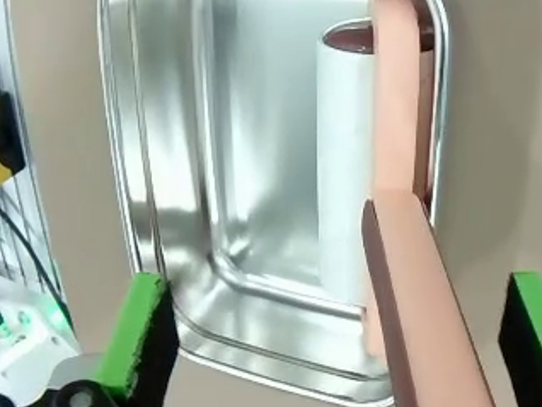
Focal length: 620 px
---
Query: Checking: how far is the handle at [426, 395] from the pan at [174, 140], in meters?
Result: 0.183m.
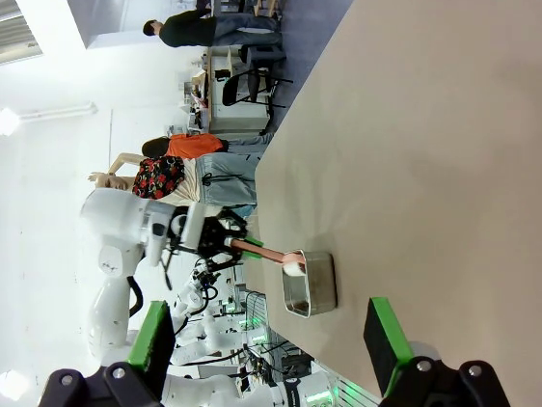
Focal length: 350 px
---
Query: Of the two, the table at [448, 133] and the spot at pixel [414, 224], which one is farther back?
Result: The spot at pixel [414, 224].
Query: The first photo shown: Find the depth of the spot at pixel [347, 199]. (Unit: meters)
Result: 0.218m.
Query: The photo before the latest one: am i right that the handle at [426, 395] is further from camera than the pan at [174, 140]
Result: No.
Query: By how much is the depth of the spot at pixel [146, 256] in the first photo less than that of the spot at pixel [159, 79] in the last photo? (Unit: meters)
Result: 4.146m.
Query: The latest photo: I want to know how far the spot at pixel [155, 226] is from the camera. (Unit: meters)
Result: 0.574m.
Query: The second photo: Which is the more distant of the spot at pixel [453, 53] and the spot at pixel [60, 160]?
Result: The spot at pixel [60, 160].
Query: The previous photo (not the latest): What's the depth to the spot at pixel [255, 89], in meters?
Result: 0.267m.
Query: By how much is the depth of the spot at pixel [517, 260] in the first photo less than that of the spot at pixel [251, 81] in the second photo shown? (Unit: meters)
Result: 3.737m.
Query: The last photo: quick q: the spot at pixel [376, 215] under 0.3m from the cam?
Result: No.
